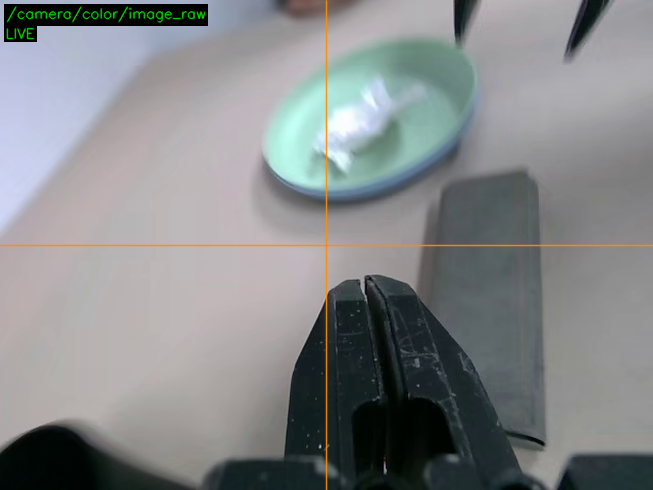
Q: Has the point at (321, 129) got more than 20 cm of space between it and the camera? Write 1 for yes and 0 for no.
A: 1
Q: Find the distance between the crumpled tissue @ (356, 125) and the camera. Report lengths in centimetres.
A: 35.4
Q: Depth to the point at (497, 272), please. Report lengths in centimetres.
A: 22.4
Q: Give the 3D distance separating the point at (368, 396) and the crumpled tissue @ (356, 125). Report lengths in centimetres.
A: 32.1
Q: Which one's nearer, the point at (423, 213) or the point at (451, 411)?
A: point at (451, 411)
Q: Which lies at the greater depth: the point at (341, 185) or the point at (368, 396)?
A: point at (341, 185)
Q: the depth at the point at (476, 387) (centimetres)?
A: 6.3
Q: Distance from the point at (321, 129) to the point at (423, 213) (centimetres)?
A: 13.8
